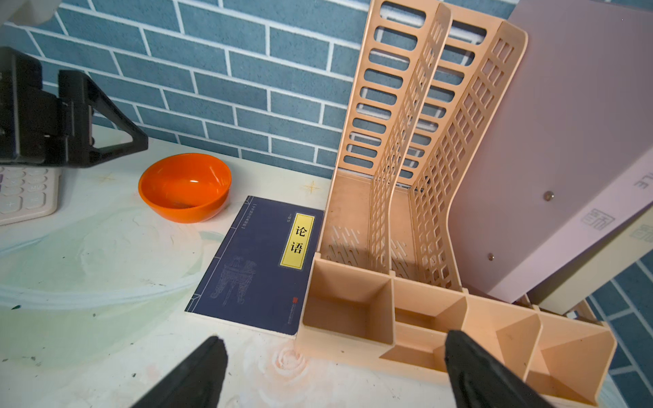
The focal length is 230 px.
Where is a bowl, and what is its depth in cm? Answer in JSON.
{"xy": [184, 184], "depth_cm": 34.8}
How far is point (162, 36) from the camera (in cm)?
35.0
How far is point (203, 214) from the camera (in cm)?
31.3
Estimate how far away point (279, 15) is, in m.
0.322
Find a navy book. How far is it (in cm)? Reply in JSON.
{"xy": [250, 291], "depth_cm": 29.0}
